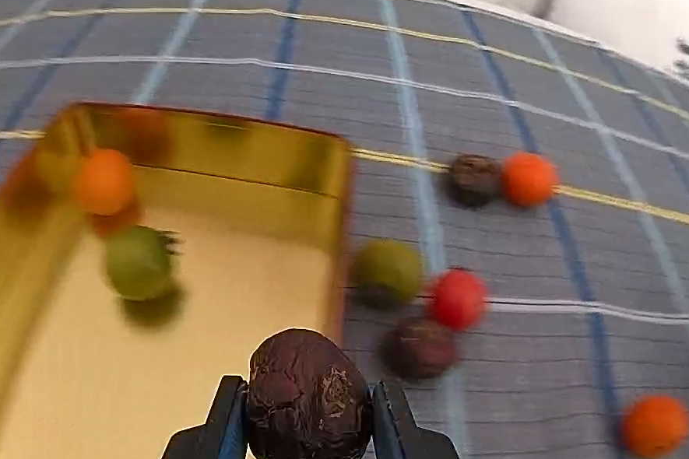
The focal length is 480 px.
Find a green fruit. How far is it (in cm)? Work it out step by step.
Position in the image: (385, 275)
Opposite edges: (386, 239), (386, 308)
Apparent size = 308 - 239 = 69 px
Real size: about 3.4 cm
Depth = focal length * real size / apparent size = 480 * 3.4 / 69 = 23.7 cm
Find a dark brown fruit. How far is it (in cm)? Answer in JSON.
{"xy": [307, 401], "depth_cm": 10.5}
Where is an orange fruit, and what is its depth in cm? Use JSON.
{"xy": [658, 422], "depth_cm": 18.5}
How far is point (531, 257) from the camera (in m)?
0.281
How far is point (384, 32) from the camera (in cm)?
44.2
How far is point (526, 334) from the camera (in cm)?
24.6
